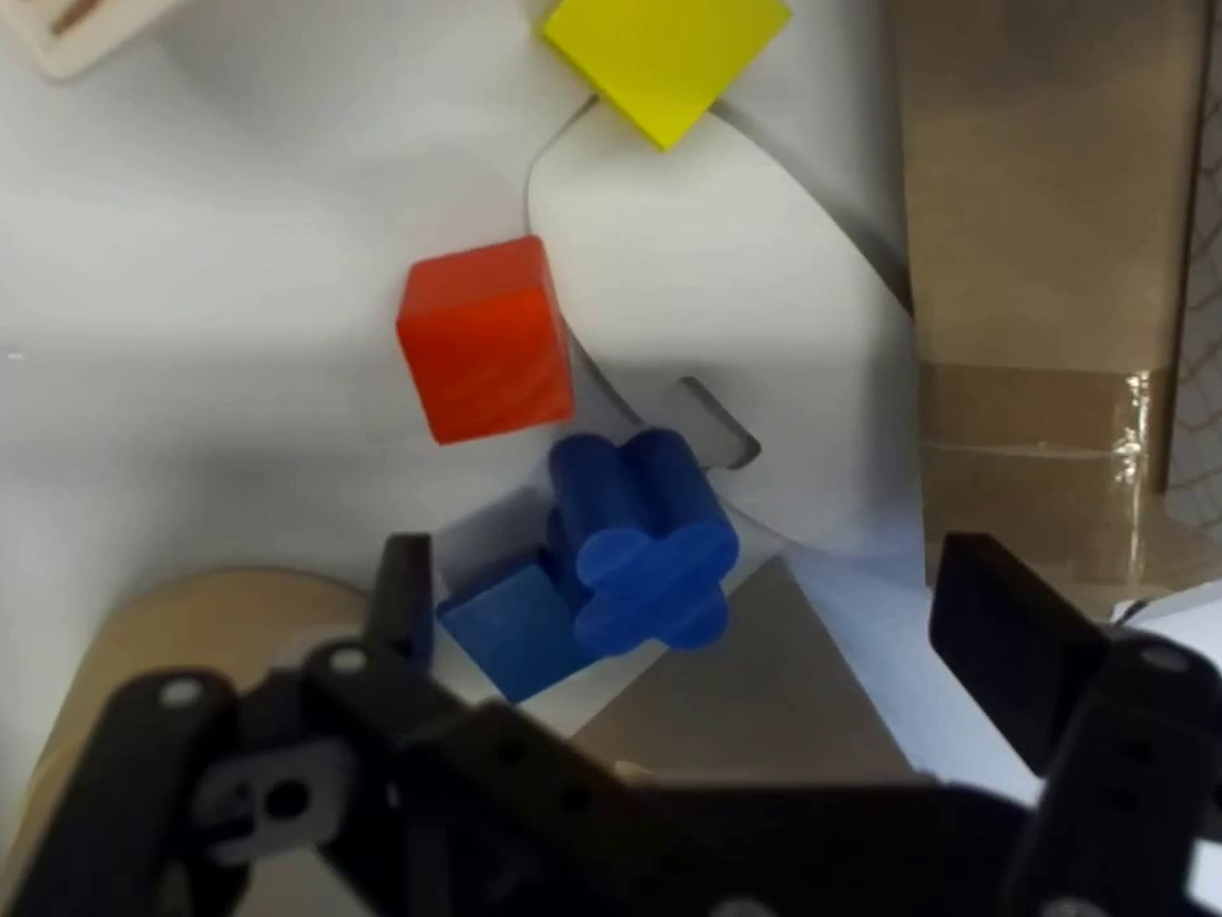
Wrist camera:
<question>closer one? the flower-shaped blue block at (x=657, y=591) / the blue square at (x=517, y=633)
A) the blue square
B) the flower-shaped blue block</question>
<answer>B) the flower-shaped blue block</answer>
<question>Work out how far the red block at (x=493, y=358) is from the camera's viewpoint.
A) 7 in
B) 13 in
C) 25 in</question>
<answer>A) 7 in</answer>
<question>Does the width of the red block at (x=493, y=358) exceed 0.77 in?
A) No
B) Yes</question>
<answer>B) Yes</answer>
